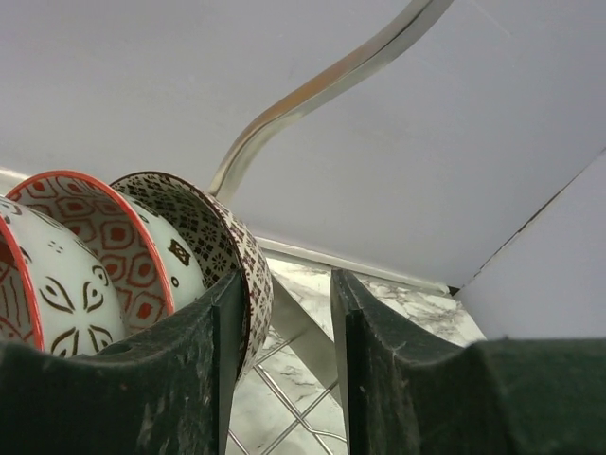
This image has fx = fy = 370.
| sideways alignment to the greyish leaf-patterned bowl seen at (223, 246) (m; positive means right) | -0.025 |
